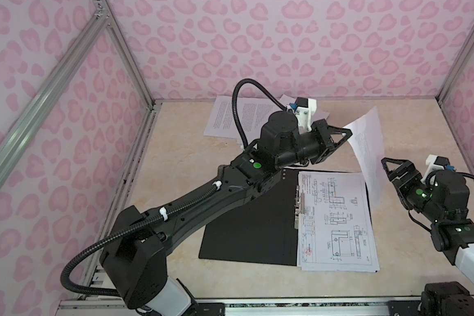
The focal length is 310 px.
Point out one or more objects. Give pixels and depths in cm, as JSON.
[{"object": "aluminium frame diagonal bar", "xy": [99, 20], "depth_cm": 90.6}]
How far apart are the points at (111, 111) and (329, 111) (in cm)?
77.2
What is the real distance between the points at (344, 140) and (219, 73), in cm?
66.3
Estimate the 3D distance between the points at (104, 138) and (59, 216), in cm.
27.3
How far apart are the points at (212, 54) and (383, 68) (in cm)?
64.2
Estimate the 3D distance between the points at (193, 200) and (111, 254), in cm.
13.6
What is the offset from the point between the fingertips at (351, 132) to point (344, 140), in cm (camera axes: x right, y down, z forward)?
-2.0, 1.7, -2.3
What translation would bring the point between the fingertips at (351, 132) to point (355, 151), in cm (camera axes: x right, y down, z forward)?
0.9, 4.5, -0.6
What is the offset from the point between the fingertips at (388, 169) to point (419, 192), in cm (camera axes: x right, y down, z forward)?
2.9, 3.5, -11.9
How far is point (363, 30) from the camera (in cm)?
104.0
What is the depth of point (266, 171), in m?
0.574
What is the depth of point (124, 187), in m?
1.033
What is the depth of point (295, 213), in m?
0.919
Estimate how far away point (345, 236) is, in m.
0.877
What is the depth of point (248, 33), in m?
1.049
